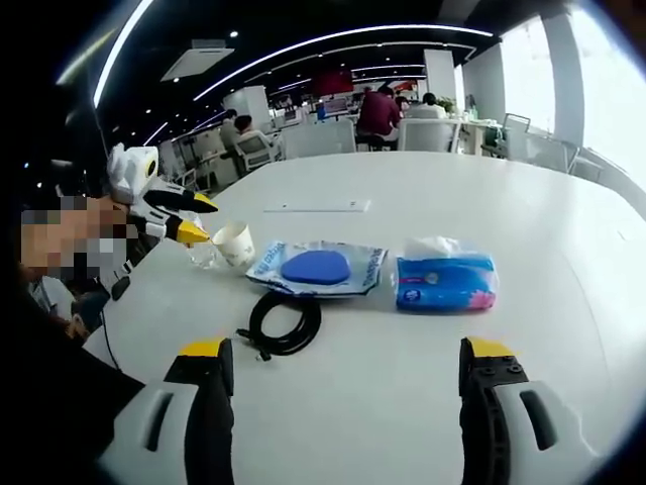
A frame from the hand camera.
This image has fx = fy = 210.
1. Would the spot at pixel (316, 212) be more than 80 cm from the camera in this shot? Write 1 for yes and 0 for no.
0
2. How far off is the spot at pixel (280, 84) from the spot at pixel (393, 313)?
569.2 cm
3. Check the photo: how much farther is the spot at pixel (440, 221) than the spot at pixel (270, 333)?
16.0 cm
